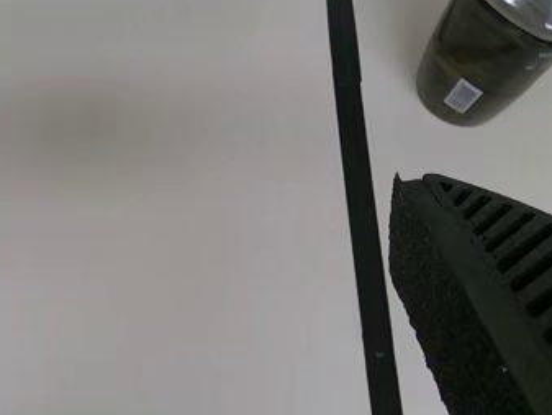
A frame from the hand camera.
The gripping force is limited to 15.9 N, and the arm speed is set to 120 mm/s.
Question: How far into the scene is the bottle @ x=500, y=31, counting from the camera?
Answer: 33.7 cm.

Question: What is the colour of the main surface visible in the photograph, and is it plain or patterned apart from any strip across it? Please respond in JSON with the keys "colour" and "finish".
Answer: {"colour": "white or pale grey", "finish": "plain"}

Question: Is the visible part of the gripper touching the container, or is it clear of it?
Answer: The visible part of the gripper is clear of the container.

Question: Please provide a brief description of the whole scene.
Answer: A pale, plain surface fills most of the view, with a long black strip running across it from top to bottom. A dark, translucent container with a small pale square on its side is partly visible in the upper right corner. Below it, a black, ribbed gripper part with a rough, foam-like face enters from the right.

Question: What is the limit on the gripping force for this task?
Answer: 15.9 N

